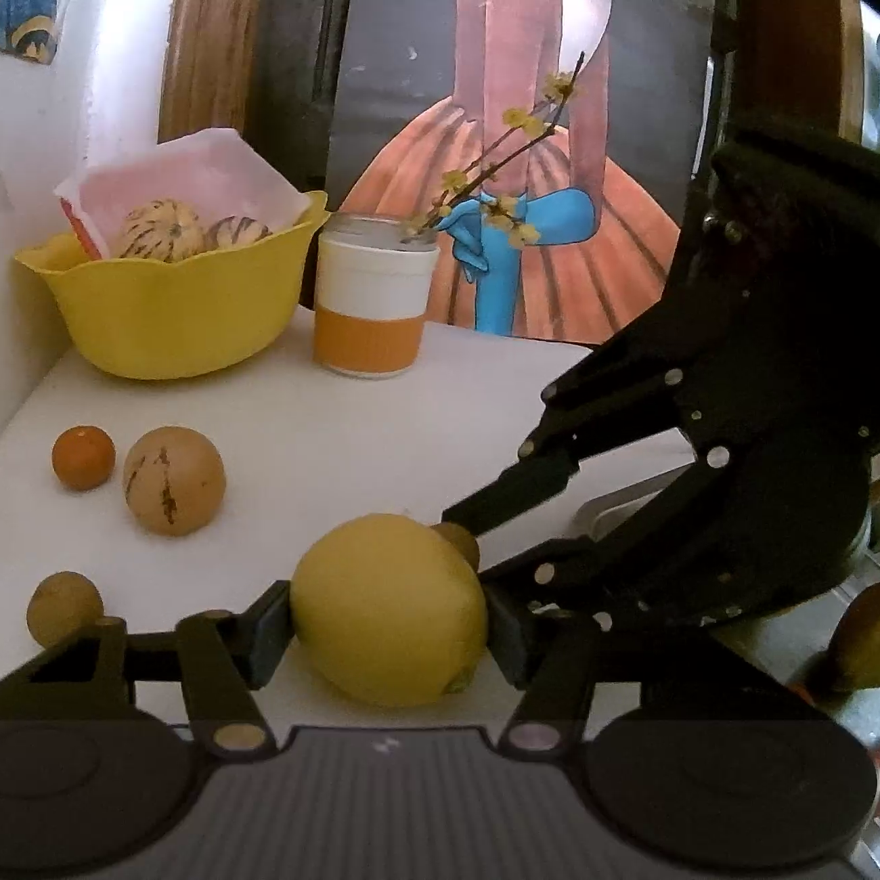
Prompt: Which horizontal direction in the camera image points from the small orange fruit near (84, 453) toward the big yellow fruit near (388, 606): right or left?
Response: Right.

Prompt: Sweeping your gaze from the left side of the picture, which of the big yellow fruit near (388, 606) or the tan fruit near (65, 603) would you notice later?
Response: The big yellow fruit.

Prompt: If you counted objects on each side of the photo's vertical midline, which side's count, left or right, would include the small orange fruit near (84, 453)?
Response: Left.

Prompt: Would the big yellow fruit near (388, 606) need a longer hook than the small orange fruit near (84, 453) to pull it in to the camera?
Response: No.

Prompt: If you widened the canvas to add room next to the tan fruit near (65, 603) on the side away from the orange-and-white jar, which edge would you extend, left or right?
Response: Left.

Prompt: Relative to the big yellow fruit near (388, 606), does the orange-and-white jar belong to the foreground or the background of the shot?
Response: The background.

